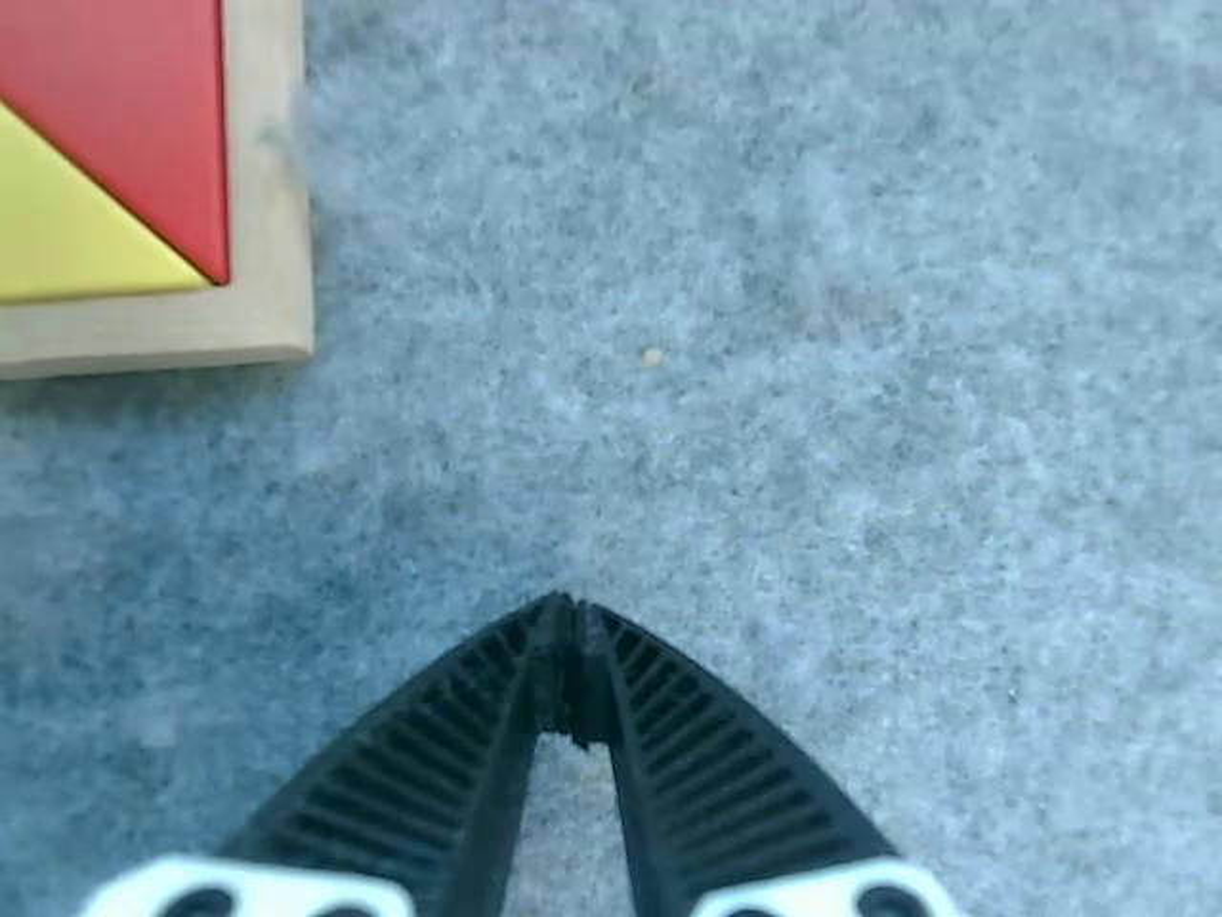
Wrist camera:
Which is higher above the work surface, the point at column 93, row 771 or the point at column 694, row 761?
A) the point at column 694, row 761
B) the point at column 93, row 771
A)
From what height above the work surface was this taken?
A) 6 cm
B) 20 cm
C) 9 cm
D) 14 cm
D)
